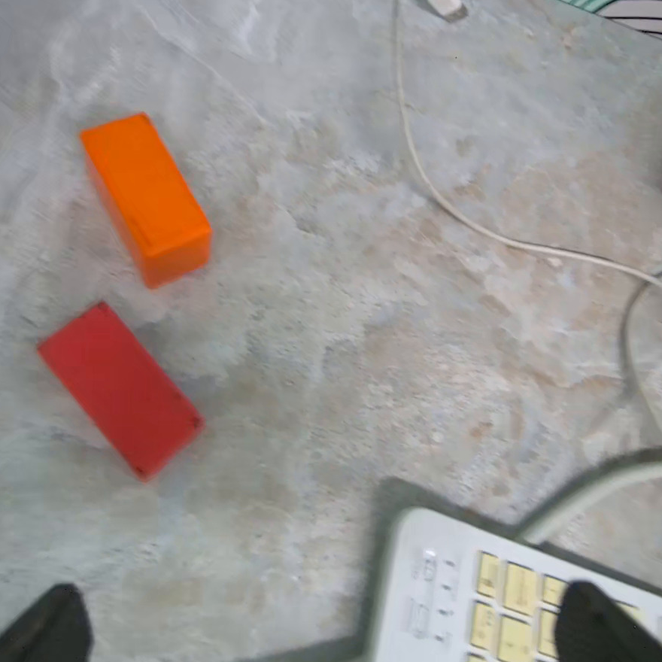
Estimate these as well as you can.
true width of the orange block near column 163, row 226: 3 cm.
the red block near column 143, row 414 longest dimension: 6 cm.
